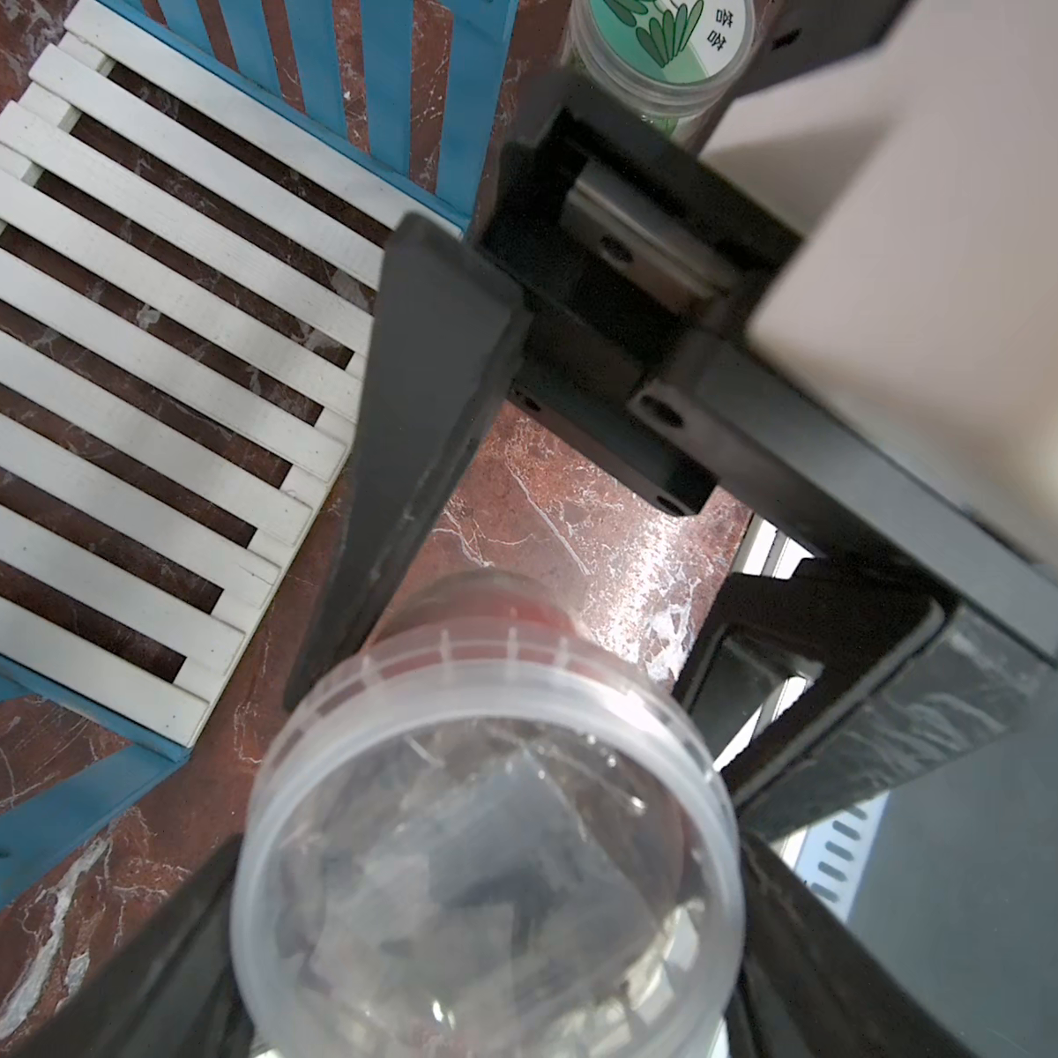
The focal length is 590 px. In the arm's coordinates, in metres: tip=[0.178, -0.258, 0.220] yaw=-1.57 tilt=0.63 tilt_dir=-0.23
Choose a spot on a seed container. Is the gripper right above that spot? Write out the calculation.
Seed container: at (490, 879)
Going straight down, the gripper lands at: (489, 862)
Offset right in the picture: about -0.001 m
Offset up in the picture: about 0.002 m
Picture right, in the arm's axes = (cos(yaw), sin(yaw)) = (cos(-1.57), sin(-1.57)) = (0.001, -1.000)
Picture up, in the arm's axes = (-sin(yaw), cos(yaw)) = (1.000, 0.001)
Move = offset right * picture right + offset up * picture up = -0.001 * (0.001, -1.000) + 0.002 * (1.000, 0.001) = (0.002, 0.001) m
Goal = tip + move = (0.178, -0.258) + (0.002, 0.001) = (0.180, -0.257) m
Length of the move = sqrt(0.002^2 + 0.001^2) = 0.002 m
Lined up (within 0.02 m)? 0.002 < 0.02, so yes
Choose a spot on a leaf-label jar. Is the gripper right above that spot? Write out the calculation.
Leaf-label jar: at (658, 46)
Going straight down, the gripper lands at: (489, 862)
Offset right in the picture: about 0.096 m
Offset up in the picture: about 0.271 m
Picture right, in the arm's axes = (cos(yaw), sin(yaw)) = (cos(-1.57), sin(-1.57)) = (0.001, -1.000)
Picture up, in the arm's axes = (-sin(yaw), cos(yaw)) = (1.000, 0.001)
Move = offset right * picture right + offset up * picture up = 0.096 * (0.001, -1.000) + 0.271 * (1.000, 0.001) = (0.271, -0.096) m
Goal = tip + move = (0.178, -0.258) + (0.271, -0.096) = (0.449, -0.354) m
Length of the move = sqrt(0.271^2 + (-0.096)^2) = 0.288 m
Lined up (within 0.02 m)? 0.288 >= 0.02, so no
